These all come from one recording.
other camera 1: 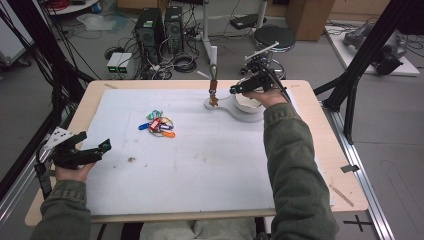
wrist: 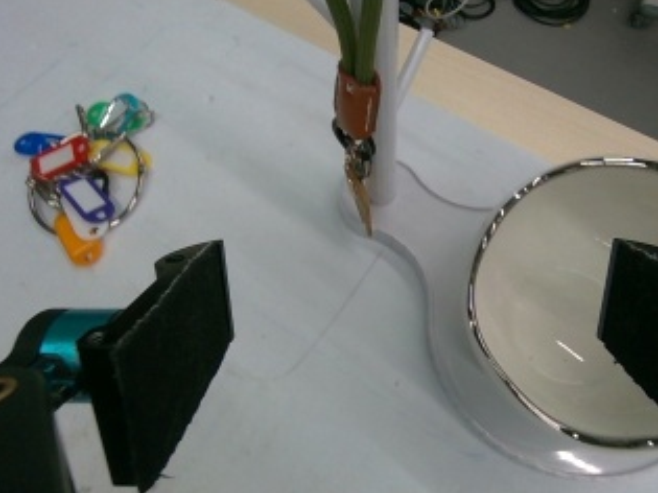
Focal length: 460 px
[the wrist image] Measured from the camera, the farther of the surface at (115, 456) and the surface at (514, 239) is the surface at (514, 239).
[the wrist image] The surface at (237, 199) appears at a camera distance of 332 mm.
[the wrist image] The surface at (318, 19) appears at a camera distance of 407 mm.
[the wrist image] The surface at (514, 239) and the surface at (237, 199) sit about 193 mm from each other.
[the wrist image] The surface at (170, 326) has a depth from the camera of 77 mm.
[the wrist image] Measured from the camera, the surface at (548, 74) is 1137 mm away.
